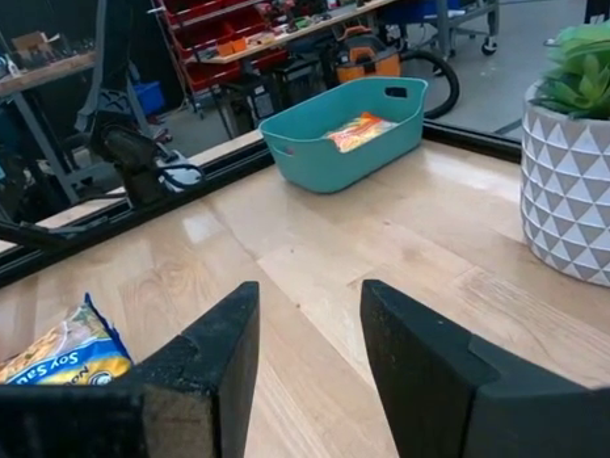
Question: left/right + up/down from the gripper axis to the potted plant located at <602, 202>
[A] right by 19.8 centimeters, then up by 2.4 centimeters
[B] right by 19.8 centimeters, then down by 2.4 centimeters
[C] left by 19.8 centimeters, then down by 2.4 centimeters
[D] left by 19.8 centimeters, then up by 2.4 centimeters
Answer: B

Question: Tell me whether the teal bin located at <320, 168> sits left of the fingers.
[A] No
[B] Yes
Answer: A

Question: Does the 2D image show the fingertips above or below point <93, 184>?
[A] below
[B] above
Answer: A

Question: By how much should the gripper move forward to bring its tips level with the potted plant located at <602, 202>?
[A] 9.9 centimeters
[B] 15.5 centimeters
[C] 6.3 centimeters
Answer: B

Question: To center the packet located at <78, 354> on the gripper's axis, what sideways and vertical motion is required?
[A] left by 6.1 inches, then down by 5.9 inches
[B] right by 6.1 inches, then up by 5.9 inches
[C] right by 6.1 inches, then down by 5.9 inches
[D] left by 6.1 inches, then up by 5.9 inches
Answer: A

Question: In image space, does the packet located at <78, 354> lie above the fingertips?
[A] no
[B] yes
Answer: A

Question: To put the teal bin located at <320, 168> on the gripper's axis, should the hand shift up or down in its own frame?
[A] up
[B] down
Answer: B

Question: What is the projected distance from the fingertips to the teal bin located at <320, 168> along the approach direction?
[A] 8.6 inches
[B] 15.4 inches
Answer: B

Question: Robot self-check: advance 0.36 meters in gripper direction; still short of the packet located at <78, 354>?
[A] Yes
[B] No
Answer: B

